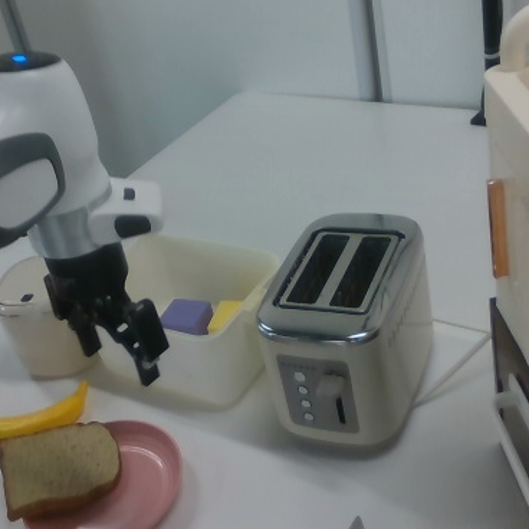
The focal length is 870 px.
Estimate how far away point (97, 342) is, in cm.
94.8
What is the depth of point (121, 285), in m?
0.838
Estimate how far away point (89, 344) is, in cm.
94.1
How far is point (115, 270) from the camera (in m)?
0.827
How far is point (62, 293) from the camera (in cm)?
83.3
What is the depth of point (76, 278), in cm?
81.2
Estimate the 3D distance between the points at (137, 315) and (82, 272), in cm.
6.5
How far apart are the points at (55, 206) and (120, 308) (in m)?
0.131
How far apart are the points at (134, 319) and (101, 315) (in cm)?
4.8
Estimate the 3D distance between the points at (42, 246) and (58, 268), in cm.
2.9
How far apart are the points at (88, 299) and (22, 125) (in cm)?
19.5
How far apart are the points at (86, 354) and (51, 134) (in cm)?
30.1
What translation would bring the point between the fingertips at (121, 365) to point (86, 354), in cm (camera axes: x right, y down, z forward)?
-3.9, -1.0, 2.0
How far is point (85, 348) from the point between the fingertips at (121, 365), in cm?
4.6
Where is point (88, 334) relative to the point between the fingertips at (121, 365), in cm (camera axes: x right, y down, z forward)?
-3.7, -3.2, 1.4
